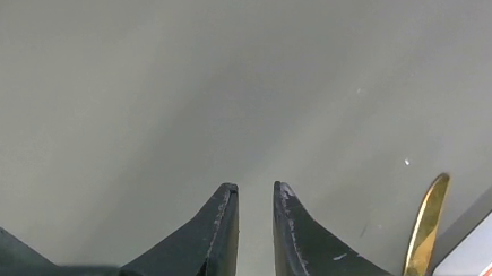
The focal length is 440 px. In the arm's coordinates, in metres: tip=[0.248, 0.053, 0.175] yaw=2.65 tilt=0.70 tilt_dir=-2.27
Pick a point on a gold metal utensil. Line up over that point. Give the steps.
Gold metal utensil: pixel (420, 249)
Spot straight below the gripper: (218, 120)
Gap right in the image ≈ 0.159 m
Gap up in the image ≈ -0.110 m
Image right, in the arm's axes = (cos(yaw), sin(yaw)) = (cos(2.65), sin(2.65)) = (-0.882, 0.472)
Image up, in the arm's axes = (-sin(yaw), cos(yaw)) = (-0.472, -0.882)
Move = gap right × image right + gap up × image up = 0.159 × (-0.882, 0.472) + (-0.110) × (-0.472, -0.882) = (-0.088, 0.172) m
New position = tip + move = (0.248, 0.053) + (-0.088, 0.172) = (0.160, 0.225) m
Length of the move = √((-0.088)² + 0.172²) = 0.193 m
Lined up already (within 0.02 m)? 0.193 ≥ 0.02, so no
